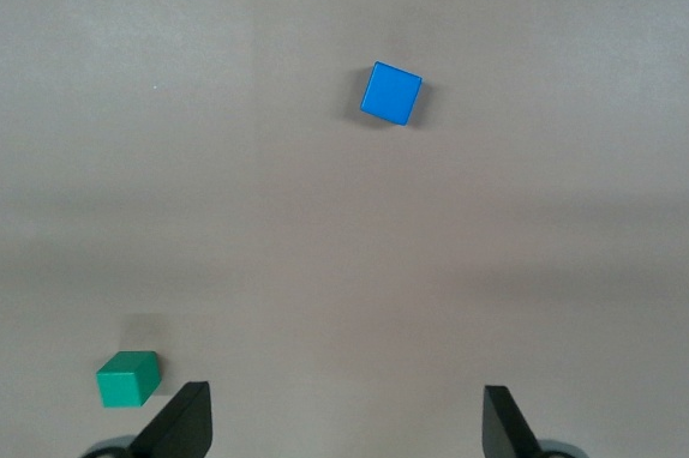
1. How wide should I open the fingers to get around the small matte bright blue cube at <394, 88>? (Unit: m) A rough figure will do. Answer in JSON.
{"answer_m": 0.05}
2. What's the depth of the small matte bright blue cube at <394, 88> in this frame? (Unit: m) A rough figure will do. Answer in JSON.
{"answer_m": 0.46}
